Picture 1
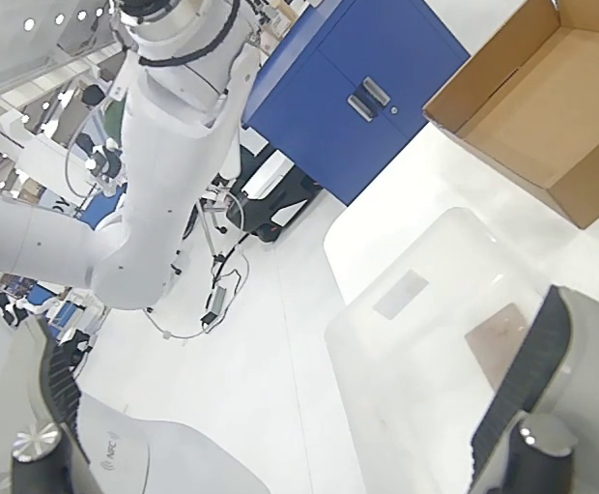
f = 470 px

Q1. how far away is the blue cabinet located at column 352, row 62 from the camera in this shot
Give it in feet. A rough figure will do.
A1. 5

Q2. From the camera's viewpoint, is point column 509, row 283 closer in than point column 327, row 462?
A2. Yes

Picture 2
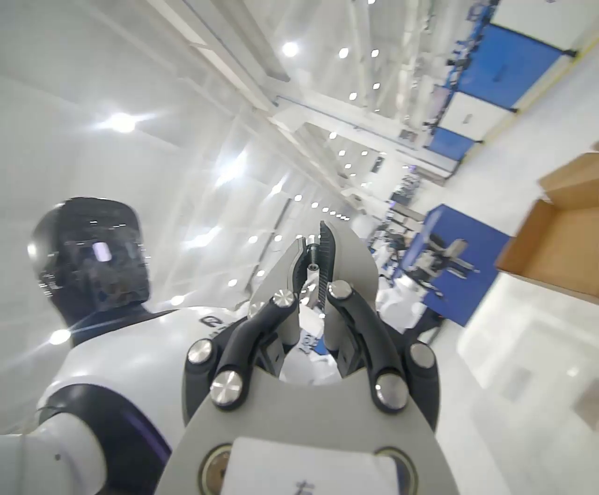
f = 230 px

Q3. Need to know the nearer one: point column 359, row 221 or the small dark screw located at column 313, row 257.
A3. small dark screw located at column 313, row 257

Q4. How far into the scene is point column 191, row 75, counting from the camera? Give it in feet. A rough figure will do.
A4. 10

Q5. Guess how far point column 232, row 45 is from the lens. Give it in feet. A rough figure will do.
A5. 10

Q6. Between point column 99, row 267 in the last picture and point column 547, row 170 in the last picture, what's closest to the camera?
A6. point column 99, row 267 in the last picture

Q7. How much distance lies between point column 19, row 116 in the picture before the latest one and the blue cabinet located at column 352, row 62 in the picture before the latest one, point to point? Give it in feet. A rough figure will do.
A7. 18

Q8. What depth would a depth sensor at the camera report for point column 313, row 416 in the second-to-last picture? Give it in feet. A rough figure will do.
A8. 5

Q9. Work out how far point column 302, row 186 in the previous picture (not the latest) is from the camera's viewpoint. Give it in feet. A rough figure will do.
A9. 9

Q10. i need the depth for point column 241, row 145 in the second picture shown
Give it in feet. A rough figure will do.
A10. 14

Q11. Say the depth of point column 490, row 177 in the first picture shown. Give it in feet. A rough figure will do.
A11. 2

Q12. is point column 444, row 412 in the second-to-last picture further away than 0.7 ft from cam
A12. Yes

